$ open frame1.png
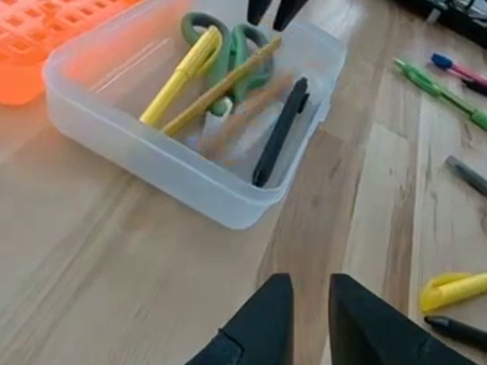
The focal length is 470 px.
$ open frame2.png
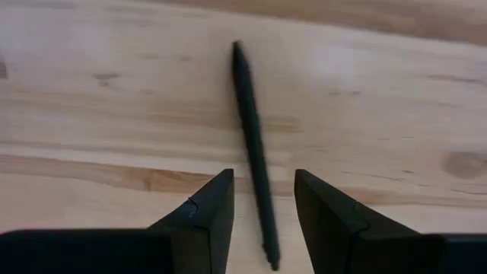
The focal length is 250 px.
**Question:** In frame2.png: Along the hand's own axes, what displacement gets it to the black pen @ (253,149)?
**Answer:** 0.6 centimetres to the left / 0.2 centimetres up / 3.5 centimetres forward

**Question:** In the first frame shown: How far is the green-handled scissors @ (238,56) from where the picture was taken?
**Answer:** 34.5 centimetres

